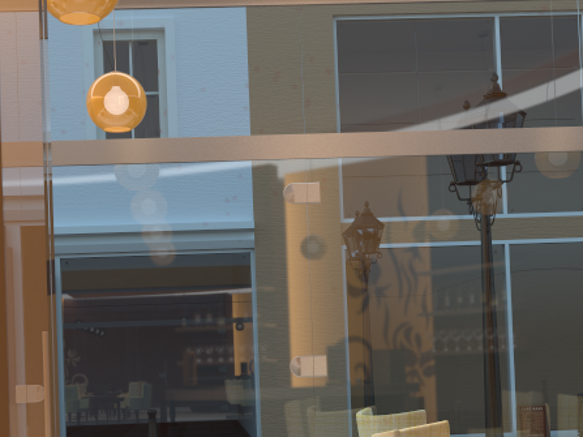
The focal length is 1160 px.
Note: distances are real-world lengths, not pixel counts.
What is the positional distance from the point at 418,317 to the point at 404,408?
1.75 ft

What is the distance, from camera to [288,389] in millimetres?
6580

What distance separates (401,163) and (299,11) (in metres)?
1.07

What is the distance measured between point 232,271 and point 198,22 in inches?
57.4

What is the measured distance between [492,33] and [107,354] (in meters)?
2.92

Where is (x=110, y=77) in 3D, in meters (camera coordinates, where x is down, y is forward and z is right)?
(-0.68, 5.67, -0.88)

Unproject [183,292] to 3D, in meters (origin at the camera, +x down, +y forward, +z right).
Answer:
(0.43, 6.61, -0.62)

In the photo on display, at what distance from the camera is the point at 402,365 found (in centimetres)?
665

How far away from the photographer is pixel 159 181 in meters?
6.68

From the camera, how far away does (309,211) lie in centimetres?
673

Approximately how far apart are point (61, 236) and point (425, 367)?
2.22m

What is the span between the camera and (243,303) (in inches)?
261

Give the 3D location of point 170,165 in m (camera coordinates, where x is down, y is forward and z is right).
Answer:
(-0.30, 6.69, -0.70)

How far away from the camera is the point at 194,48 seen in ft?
22.3

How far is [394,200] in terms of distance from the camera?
6.77 m

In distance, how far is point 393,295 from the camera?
6702 mm

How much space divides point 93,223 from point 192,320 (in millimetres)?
793

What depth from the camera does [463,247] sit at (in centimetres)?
677
